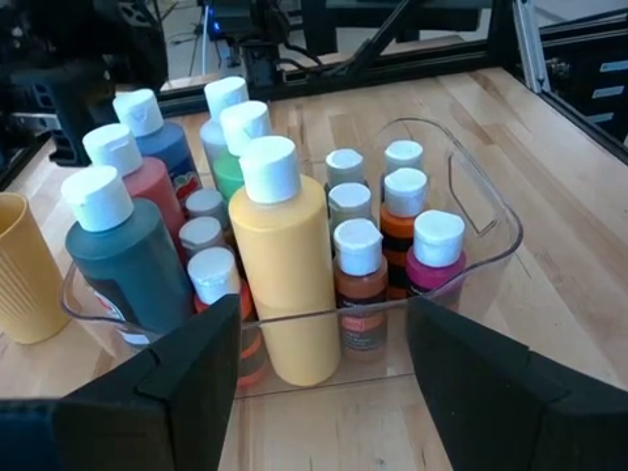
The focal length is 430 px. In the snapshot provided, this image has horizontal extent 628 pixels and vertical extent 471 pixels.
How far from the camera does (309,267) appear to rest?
21.6 centimetres

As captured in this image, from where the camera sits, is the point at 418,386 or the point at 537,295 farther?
the point at 537,295

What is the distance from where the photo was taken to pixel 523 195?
0.42 metres

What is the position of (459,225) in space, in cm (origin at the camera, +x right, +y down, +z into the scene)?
(8.0, -0.5, 24.0)

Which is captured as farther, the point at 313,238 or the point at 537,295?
the point at 537,295

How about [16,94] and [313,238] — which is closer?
[313,238]

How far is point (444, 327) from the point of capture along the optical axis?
8.8 centimetres

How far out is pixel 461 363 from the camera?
3.18 inches

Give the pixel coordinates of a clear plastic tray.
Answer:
(479,208)

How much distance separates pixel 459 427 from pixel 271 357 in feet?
0.62

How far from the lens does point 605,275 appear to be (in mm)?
335

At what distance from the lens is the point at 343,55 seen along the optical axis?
29.75 inches

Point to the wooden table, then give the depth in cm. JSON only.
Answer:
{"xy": [597, 196], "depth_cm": 40.7}

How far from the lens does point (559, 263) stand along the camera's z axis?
1.140ft

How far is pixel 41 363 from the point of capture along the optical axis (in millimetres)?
319

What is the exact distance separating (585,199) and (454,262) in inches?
9.38

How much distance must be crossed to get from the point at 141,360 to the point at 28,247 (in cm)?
29.0

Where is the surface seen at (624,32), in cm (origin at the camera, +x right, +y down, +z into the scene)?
(46.6, -30.6, 66.6)

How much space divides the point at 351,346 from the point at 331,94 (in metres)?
0.49
